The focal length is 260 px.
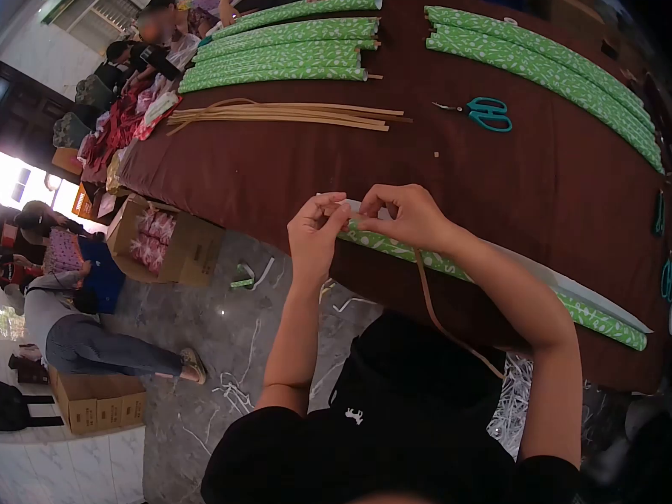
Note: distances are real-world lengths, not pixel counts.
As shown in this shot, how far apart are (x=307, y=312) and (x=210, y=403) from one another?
1.399 meters

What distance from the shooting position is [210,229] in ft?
4.244

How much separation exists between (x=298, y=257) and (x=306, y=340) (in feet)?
0.406

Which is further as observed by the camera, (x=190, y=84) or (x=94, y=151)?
(x=94, y=151)

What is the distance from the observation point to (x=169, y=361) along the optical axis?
58.55 inches

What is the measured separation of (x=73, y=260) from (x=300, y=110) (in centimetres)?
226.6

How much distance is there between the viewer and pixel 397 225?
0.978 feet

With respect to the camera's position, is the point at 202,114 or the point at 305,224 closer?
the point at 305,224

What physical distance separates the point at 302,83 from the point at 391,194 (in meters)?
0.424

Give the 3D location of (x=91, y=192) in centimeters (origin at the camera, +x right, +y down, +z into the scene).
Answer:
(-263.7, -67.6, 184.8)

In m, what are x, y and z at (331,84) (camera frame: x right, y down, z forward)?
(-0.001, -0.373, 0.497)

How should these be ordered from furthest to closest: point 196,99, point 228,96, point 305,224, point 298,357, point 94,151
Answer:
point 94,151 > point 196,99 > point 228,96 > point 298,357 > point 305,224

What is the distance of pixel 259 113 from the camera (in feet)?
1.733

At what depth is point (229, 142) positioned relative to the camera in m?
0.538

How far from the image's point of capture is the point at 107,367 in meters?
1.038

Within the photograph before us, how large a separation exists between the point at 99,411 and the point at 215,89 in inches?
83.67

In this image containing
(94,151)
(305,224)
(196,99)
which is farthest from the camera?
(94,151)

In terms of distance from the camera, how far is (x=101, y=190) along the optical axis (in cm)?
164.4

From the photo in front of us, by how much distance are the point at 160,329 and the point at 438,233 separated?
1896mm

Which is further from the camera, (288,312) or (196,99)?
(196,99)

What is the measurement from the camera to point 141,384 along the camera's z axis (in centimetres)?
140.2

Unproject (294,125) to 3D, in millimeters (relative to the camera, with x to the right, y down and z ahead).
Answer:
(-80, -262, 490)

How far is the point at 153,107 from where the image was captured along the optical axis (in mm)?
679
